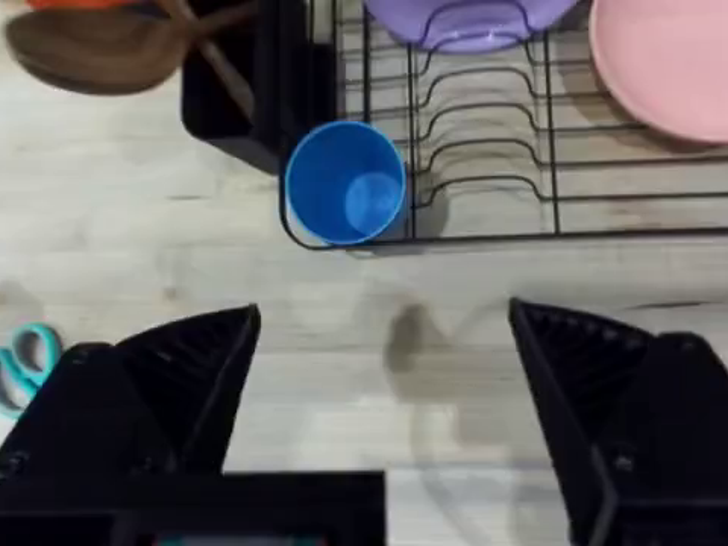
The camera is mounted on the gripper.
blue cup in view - true
